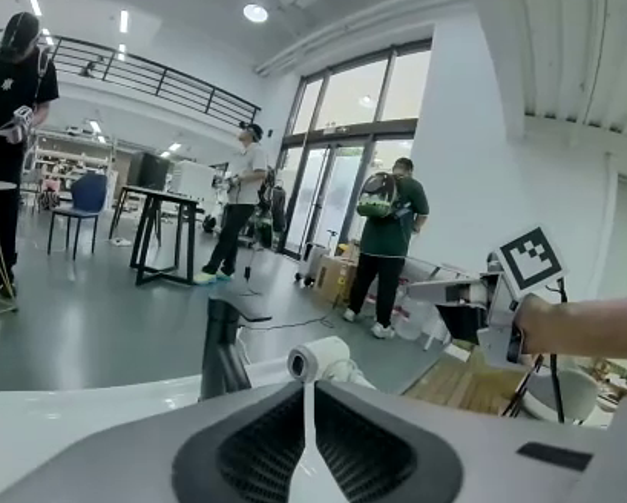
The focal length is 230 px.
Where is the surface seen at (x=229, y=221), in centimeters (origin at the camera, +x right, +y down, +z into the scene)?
(-76.1, -27.9, 202.3)

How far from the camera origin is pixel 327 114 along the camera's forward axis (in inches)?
163.81

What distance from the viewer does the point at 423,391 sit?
1251 mm

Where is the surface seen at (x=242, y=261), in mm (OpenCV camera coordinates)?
(-954, 128, 3047)

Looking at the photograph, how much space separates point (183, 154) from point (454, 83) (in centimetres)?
671.4

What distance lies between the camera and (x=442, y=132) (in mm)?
2391

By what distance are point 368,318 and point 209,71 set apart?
6023 millimetres

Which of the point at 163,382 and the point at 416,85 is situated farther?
the point at 416,85

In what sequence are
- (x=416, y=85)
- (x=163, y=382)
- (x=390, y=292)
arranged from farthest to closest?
(x=416, y=85)
(x=390, y=292)
(x=163, y=382)

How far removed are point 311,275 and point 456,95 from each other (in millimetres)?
2791

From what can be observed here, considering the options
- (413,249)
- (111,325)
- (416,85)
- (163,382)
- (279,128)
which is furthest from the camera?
(279,128)

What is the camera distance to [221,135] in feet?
16.041

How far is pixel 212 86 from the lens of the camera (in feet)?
14.662

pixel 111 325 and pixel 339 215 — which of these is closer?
pixel 111 325

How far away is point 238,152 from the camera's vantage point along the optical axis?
552.0cm

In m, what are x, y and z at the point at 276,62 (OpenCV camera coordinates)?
(-0.805, -4.419, 4.581)

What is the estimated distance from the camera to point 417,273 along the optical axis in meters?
2.148

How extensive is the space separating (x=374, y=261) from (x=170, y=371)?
5.468 feet

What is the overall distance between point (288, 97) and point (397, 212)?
4573mm

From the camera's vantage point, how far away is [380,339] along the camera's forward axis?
1.784 meters

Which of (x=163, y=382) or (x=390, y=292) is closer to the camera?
(x=163, y=382)

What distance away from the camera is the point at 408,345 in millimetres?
1781

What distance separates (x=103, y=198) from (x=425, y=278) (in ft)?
10.209
